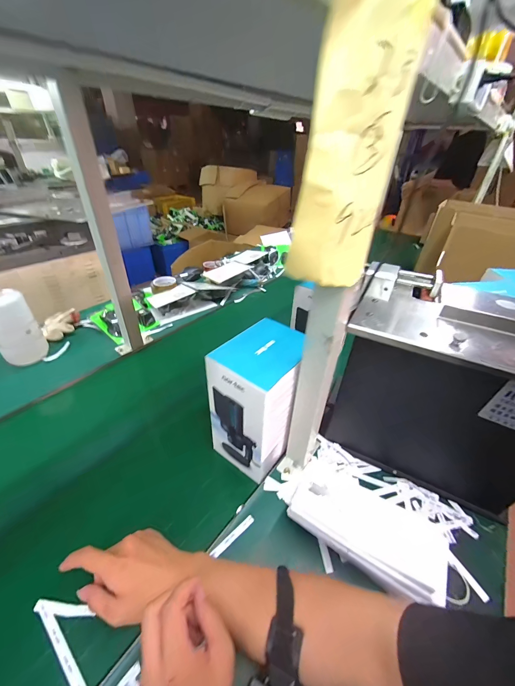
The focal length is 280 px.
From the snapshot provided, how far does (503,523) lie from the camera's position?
45.0 cm

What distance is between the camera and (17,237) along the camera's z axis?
1.475 metres

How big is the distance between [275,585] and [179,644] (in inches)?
4.71

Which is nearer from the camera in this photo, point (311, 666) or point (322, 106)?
point (322, 106)

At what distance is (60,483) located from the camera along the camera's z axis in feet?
1.879

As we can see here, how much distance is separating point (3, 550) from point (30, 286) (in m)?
1.507

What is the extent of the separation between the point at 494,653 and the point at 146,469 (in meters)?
0.608

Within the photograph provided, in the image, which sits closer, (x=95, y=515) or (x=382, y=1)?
(x=382, y=1)

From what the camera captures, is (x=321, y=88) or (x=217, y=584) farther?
(x=217, y=584)

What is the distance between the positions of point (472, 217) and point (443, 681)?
1.227m

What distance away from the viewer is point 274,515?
1.451 ft

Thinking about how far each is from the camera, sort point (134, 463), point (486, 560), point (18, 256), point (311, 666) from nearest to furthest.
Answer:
1. point (311, 666)
2. point (486, 560)
3. point (134, 463)
4. point (18, 256)

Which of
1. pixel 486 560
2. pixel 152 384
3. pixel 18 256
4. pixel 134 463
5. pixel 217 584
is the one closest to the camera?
pixel 217 584

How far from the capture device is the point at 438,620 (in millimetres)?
266

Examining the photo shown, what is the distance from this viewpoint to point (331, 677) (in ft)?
0.892

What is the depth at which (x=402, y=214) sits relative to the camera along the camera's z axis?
86.69 inches

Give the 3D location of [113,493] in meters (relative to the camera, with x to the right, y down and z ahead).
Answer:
(-0.309, 0.322, 0.594)

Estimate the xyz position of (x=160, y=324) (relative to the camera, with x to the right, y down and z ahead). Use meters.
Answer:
(-0.318, -0.062, 0.906)

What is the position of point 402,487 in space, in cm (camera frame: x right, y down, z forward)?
(25.7, 25.5, 49.1)

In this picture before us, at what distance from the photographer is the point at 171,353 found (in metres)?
0.738

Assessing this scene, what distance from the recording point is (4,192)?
178.2cm

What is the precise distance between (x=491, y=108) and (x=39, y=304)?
231.0cm

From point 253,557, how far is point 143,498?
32.7 centimetres
